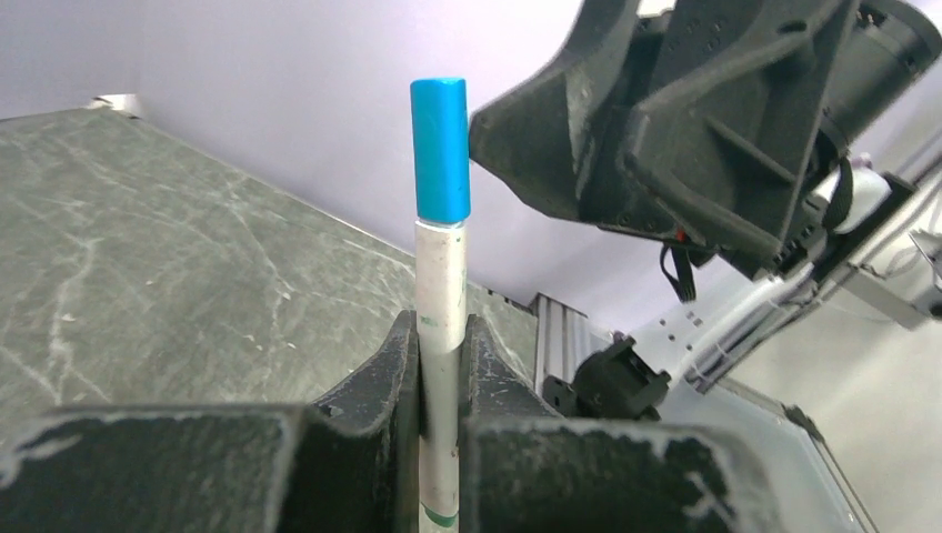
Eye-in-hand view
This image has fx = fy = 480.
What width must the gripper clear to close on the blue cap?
Around 0.011 m
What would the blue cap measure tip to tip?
Around 0.029 m
